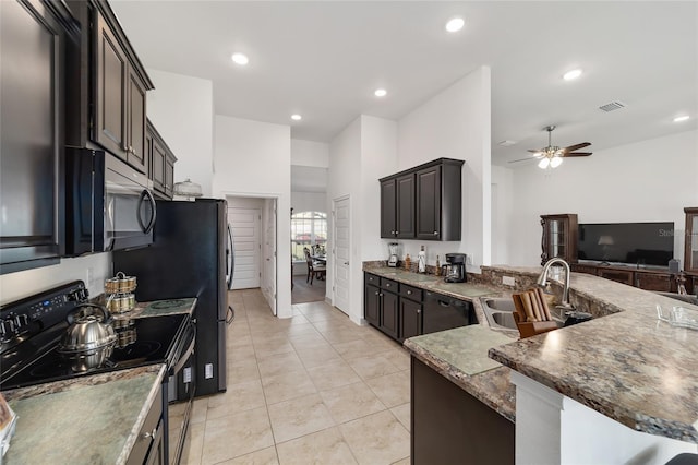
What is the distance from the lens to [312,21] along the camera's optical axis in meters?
2.39

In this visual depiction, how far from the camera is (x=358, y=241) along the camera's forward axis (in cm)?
451

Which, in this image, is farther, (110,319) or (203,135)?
(203,135)

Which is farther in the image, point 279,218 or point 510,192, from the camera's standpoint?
point 510,192

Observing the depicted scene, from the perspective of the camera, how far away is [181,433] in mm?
1588

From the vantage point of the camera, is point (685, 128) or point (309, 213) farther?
point (309, 213)

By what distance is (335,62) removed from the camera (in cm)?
302

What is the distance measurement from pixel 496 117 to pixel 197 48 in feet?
14.1

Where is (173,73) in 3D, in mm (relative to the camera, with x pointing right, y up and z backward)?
(-2075, 1881, -3234)

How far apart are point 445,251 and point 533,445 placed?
310 centimetres

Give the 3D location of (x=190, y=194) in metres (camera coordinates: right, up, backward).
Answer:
(-1.78, 0.42, -3.06)

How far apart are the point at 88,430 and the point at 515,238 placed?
27.6 feet

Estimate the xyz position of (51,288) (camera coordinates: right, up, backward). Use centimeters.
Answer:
(-166, -31, -152)

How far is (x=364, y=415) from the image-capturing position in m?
2.23

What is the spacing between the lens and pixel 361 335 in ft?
12.8

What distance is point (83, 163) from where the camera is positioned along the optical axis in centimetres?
101

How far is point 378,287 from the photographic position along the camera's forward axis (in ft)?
13.1

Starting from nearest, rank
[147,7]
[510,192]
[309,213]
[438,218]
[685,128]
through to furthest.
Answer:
[147,7] → [438,218] → [685,128] → [510,192] → [309,213]

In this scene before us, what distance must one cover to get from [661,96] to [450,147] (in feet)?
9.48

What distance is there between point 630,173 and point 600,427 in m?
6.79

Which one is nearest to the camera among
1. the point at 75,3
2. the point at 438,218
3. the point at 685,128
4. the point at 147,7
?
the point at 75,3

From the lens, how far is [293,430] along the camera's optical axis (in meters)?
2.06

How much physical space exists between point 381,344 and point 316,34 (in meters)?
3.57
